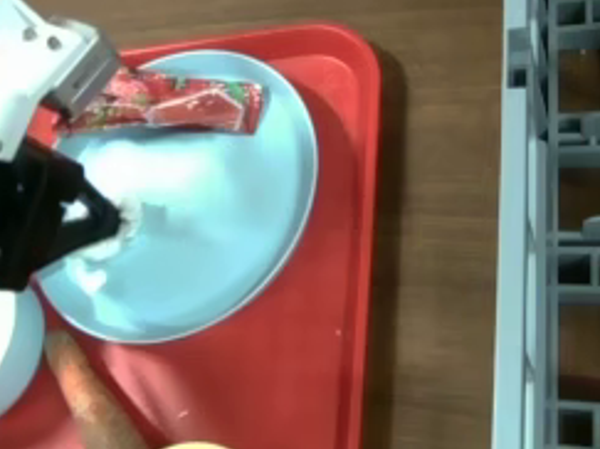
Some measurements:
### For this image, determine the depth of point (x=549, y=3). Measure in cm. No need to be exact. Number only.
42

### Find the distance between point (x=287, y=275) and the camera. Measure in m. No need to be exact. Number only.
0.43

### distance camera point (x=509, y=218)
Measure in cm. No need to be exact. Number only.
30

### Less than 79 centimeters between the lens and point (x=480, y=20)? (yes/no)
Yes.

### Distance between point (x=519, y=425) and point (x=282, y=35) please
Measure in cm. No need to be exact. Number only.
29

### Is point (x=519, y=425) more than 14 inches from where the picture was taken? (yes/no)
No.

